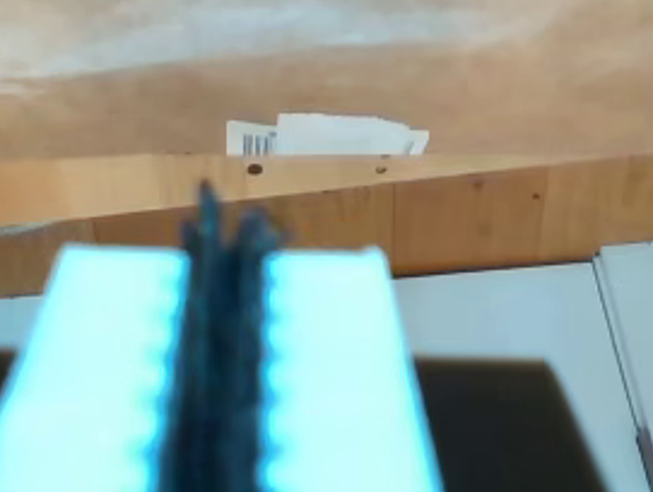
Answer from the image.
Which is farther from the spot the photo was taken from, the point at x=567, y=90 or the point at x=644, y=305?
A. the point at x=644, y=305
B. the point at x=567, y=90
A. the point at x=644, y=305
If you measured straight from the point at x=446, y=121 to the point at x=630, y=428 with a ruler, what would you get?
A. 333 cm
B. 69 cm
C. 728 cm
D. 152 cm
D. 152 cm
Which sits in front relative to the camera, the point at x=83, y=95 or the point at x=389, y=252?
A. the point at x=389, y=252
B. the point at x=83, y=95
B. the point at x=83, y=95
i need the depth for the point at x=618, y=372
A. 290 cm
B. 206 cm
B. 206 cm
